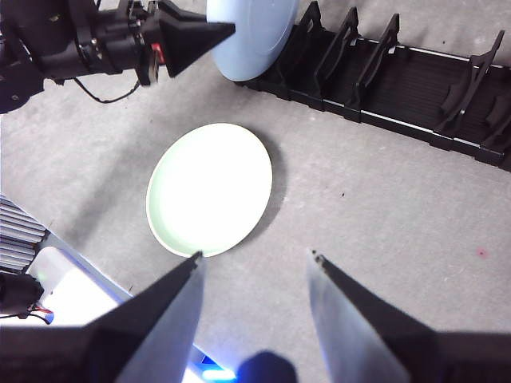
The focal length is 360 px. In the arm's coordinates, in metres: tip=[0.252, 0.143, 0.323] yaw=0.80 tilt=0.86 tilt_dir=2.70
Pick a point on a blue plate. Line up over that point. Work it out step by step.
Blue plate: at (255, 33)
Going straight down, the gripper lands at: (357, 324)
Offset right in the picture ≈ -0.066 m
Offset up in the picture ≈ 0.299 m
Picture right, in the arm's axes = (cos(yaw), sin(yaw)) = (cos(0.80), sin(0.80)) = (0.697, 0.717)
Picture up, in the arm's axes = (-sin(yaw), cos(yaw)) = (-0.717, 0.697)
Move = offset right × picture right + offset up × picture up = -0.066 × (0.697, 0.717) + 0.299 × (-0.717, 0.697) = (-0.260, 0.161) m
New position = tip + move = (0.252, 0.143) + (-0.260, 0.161) = (-0.008, 0.304) m
Length of the move = √((-0.260)² + 0.161²) = 0.306 m
Lined up before the move (within 0.02 m)? 0.306 ≥ 0.02, so no
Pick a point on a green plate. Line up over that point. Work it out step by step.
Green plate: at (211, 187)
Going straight down, the gripper lands at: (357, 324)
Offset right in the picture ≈ -0.191 m
Offset up in the picture ≈ 0.192 m
Picture right, in the arm's axes = (cos(yaw), sin(yaw)) = (cos(0.80), sin(0.80)) = (0.697, 0.717)
Picture up, in the arm's axes = (-sin(yaw), cos(yaw)) = (-0.717, 0.697)
Move = offset right × picture right + offset up × picture up = -0.191 × (0.697, 0.717) + 0.192 × (-0.717, 0.697) = (-0.271, -0.003) m
New position = tip + move = (0.252, 0.143) + (-0.271, -0.003) = (-0.019, 0.140) m
Length of the move = √((-0.271)² + (-0.003)²) = 0.271 m
Lined up before the move (within 0.02 m)? 0.271 ≥ 0.02, so no
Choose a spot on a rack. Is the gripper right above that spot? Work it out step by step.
Rack: at (414, 80)
Going straight down, the gripper lands at: (357, 324)
Offset right in the picture ≈ 0.102 m
Offset up in the picture ≈ 0.288 m
Picture right, in the arm's axes = (cos(yaw), sin(yaw)) = (cos(0.80), sin(0.80)) = (0.697, 0.717)
Picture up, in the arm's axes = (-sin(yaw), cos(yaw)) = (-0.717, 0.697)
Move = offset right × picture right + offset up × picture up = 0.102 × (0.697, 0.717) + 0.288 × (-0.717, 0.697) = (-0.135, 0.274) m
New position = tip + move = (0.252, 0.143) + (-0.135, 0.274) = (0.117, 0.417) m
Length of the move = √((-0.135)² + 0.274²) = 0.305 m
Lined up (within 0.02 m)? 0.305 ≥ 0.02, so no
